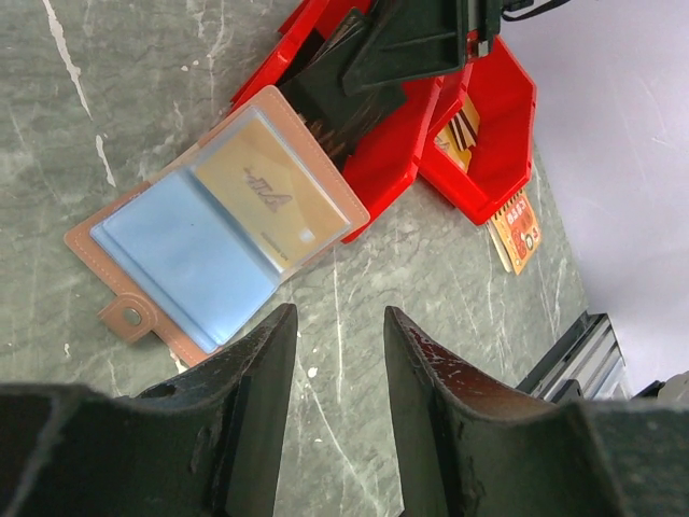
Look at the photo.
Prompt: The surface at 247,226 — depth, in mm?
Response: 272 millimetres

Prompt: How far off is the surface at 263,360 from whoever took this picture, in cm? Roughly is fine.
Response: 9 centimetres

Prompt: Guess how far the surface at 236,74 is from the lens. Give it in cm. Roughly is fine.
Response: 31 centimetres

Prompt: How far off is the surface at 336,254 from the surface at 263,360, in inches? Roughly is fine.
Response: 10 inches

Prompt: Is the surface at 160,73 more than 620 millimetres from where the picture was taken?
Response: No

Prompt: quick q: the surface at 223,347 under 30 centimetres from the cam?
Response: Yes

